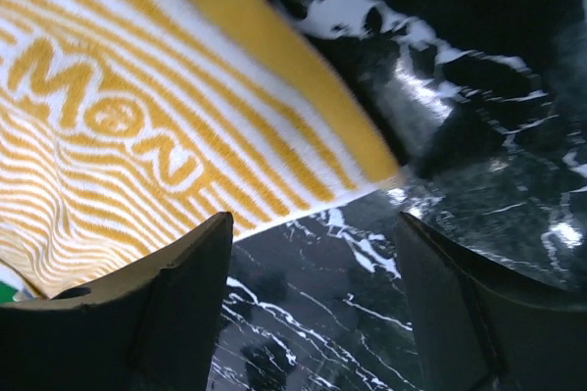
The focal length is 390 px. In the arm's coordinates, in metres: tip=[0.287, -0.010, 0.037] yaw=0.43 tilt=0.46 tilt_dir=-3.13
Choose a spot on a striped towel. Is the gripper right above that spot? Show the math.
Striped towel: at (164, 104)
Where the gripper would land: (336, 183)
Offset right in the picture ~ -0.086 m
Offset up in the picture ~ 0.021 m
Picture right, in the arm's axes = (cos(yaw), sin(yaw)) = (cos(0.43), sin(0.43)) = (0.909, 0.417)
Picture up, in the arm's axes = (-sin(yaw), cos(yaw)) = (-0.417, 0.909)
Move = offset right * picture right + offset up * picture up = -0.086 * (0.909, 0.417) + 0.021 * (-0.417, 0.909) = (-0.087, -0.017) m
Target = tip + move = (0.287, -0.010) + (-0.087, -0.017) = (0.200, -0.027) m
Distance to move = sqrt((-0.087)**2 + (-0.017)**2) = 0.089 m
Lined up (within 0.02 m)? 0.089 >= 0.02, so no
